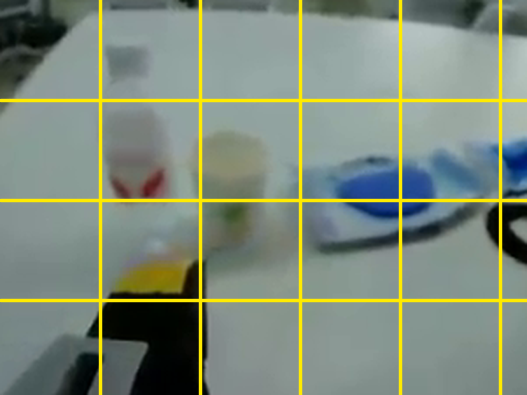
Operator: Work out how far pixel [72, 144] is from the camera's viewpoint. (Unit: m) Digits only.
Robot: 0.435
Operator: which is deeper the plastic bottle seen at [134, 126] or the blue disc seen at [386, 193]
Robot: blue disc
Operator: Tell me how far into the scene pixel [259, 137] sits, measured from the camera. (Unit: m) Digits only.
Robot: 0.478
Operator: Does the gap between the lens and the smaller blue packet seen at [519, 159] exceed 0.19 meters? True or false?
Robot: true
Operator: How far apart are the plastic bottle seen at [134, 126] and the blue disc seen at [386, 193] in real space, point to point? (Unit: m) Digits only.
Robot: 0.261
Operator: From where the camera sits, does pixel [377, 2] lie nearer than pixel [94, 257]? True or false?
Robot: false
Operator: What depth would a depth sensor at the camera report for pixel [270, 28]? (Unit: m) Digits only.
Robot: 0.898
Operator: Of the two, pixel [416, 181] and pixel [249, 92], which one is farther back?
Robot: pixel [249, 92]
